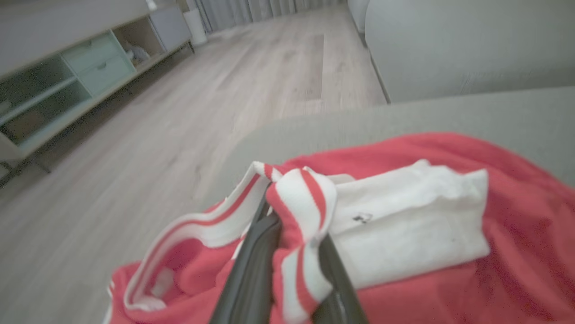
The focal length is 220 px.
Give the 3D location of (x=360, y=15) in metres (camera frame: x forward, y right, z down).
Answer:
(1.489, 0.499, -1.099)

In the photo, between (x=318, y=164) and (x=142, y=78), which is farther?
(x=142, y=78)

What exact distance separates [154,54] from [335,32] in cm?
173.0

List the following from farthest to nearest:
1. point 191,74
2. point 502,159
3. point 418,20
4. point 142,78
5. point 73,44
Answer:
point 142,78
point 191,74
point 73,44
point 418,20
point 502,159

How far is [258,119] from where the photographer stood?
1108 mm

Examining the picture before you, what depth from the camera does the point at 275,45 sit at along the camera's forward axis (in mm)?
1987

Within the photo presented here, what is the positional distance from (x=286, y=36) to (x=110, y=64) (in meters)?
1.535

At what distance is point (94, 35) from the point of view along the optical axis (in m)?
1.395

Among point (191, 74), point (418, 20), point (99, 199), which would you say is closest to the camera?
point (418, 20)

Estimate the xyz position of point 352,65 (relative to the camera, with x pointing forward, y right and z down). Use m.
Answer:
(1.327, 0.391, -0.659)

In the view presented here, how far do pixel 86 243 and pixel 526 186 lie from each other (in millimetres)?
1125

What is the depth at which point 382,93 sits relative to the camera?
1033 mm

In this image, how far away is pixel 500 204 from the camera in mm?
132

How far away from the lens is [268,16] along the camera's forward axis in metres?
3.059

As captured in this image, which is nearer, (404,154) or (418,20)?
(404,154)

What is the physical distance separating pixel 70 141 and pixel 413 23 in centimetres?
207.5

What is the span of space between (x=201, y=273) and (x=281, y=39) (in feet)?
7.836

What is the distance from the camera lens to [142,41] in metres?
1.996

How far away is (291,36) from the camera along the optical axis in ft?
6.949

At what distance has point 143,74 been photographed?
2.308 m

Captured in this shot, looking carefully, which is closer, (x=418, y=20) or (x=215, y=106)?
(x=418, y=20)

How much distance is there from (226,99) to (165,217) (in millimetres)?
869

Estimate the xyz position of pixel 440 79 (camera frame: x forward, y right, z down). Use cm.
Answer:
(43.4, 30.8, -19.2)
